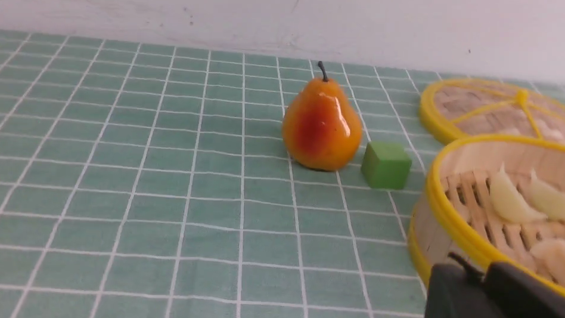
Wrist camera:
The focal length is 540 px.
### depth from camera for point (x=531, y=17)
765 mm

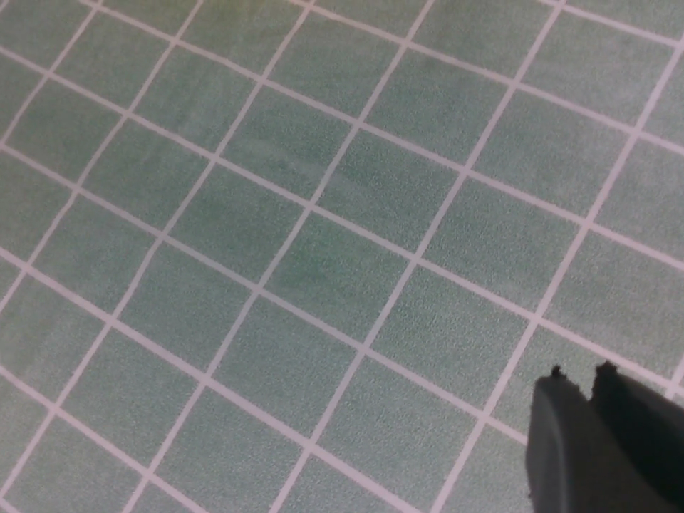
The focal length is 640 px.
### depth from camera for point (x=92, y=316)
263 mm

